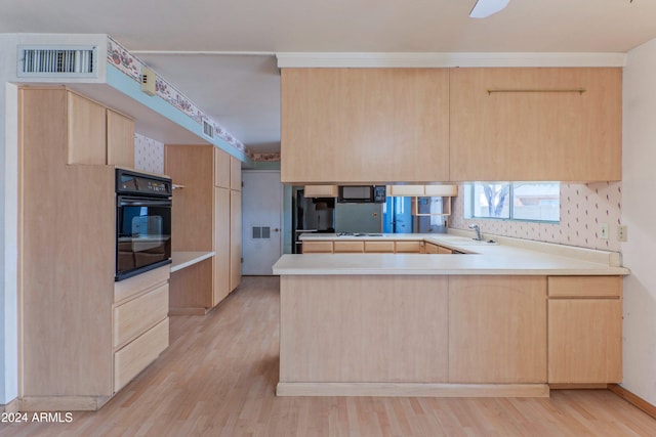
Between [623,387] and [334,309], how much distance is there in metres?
1.95

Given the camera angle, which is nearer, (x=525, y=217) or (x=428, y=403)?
(x=428, y=403)

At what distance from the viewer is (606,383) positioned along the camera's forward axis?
96.0 inches

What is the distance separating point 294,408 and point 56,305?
1.58 metres

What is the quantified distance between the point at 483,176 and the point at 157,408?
2597 millimetres

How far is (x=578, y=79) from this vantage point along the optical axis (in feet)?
8.28

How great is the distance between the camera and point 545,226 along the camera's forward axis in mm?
3115

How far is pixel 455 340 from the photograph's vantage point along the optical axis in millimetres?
2385

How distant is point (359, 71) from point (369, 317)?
1670 mm

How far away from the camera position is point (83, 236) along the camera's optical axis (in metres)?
2.25

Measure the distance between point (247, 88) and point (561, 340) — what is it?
3.07 meters

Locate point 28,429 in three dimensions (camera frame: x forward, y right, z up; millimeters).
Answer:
(2049, -1670, -1176)

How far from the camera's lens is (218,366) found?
2850 mm

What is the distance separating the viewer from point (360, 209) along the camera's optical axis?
581cm

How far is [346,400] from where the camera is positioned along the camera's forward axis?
2.32m

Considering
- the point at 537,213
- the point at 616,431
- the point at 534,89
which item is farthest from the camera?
the point at 537,213

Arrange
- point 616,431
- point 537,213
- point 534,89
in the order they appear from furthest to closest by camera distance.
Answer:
point 537,213 → point 534,89 → point 616,431

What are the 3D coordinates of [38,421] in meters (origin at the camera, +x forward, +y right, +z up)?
(2.13, -1.68, -1.18)

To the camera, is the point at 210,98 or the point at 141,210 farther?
the point at 210,98

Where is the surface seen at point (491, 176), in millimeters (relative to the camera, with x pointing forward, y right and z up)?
(2561, 1138, 293)

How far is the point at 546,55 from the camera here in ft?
8.19

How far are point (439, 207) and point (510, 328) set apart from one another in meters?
3.39

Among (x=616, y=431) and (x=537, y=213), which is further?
(x=537, y=213)
